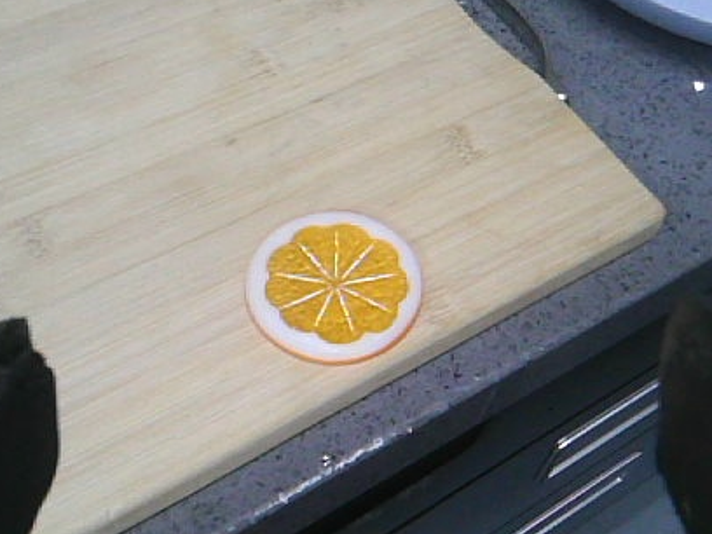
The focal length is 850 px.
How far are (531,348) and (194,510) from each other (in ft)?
0.396

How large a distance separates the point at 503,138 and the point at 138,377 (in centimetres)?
15.7

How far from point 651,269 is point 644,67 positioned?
4.13 inches

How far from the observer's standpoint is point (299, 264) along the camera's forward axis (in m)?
0.288

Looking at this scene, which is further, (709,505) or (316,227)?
(316,227)

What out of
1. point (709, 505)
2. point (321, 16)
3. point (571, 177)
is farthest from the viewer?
point (321, 16)

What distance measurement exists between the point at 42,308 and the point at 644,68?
0.260 meters

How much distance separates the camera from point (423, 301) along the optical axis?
28.4 cm

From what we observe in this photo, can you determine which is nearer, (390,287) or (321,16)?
(390,287)

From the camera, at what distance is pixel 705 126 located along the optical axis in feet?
1.138

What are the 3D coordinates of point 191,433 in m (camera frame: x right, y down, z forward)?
(-0.049, 0.049, 0.262)

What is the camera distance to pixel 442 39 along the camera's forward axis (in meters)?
0.349

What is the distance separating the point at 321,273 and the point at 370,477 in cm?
6.9

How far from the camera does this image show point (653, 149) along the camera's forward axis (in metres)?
0.340

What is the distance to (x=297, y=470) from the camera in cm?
27.1

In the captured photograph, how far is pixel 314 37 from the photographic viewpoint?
348mm

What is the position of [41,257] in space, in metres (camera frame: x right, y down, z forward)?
(-0.105, -0.004, 0.292)

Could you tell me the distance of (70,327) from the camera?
27.8cm

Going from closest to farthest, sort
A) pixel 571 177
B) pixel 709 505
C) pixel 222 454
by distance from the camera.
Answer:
1. pixel 709 505
2. pixel 222 454
3. pixel 571 177

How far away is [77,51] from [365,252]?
149 millimetres

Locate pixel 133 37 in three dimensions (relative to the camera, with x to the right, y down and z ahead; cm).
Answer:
(-9.0, -9.3, 34.6)

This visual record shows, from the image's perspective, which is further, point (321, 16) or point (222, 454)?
point (321, 16)

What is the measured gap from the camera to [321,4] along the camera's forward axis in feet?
1.176
